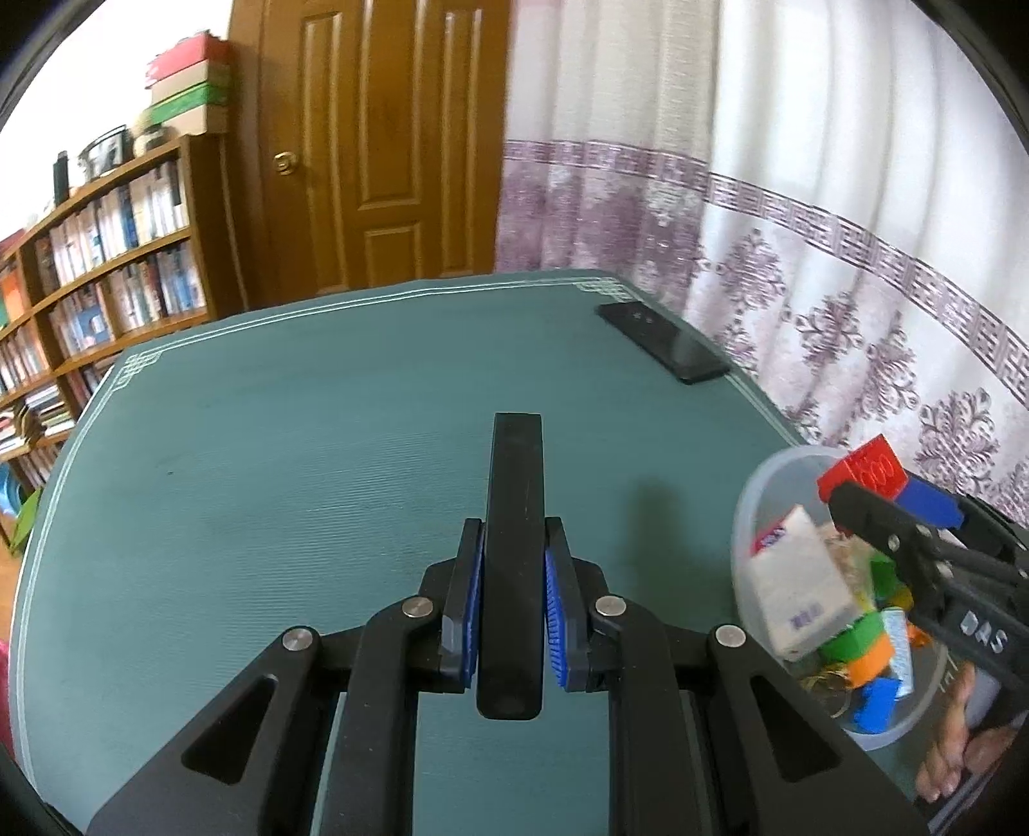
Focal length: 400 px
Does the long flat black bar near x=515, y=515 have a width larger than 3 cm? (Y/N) N
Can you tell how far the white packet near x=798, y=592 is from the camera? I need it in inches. 5.7
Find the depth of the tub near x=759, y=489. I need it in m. 0.211
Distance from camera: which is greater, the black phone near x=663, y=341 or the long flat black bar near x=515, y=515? black phone
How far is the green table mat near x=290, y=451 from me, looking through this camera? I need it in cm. 26.4
